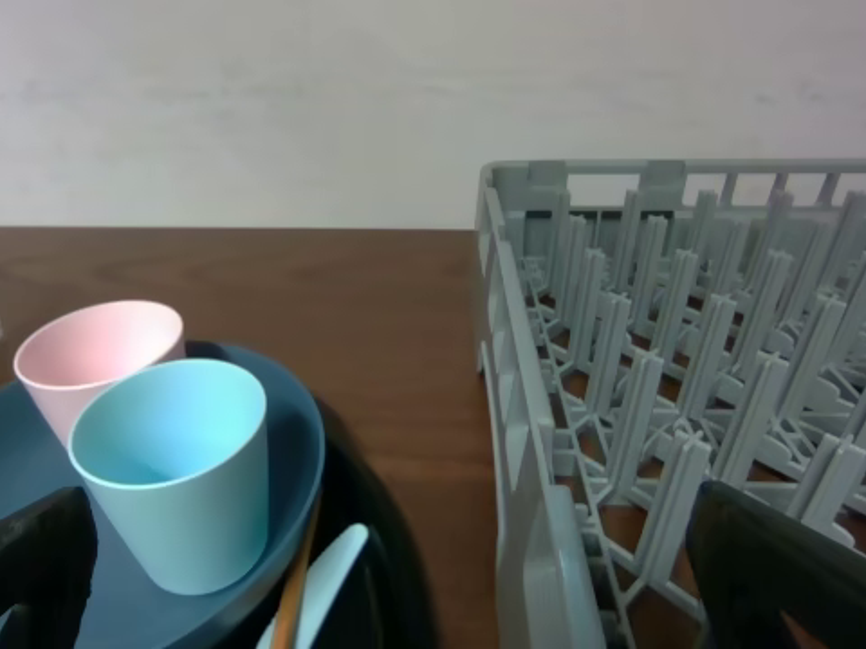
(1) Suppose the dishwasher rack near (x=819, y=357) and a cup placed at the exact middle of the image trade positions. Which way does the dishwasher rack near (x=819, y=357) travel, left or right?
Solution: left
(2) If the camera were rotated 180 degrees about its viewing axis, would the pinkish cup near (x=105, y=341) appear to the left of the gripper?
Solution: no
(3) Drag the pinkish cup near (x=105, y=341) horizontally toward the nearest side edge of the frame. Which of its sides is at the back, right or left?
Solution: right
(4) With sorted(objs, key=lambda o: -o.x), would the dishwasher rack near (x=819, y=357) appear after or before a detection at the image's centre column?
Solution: before
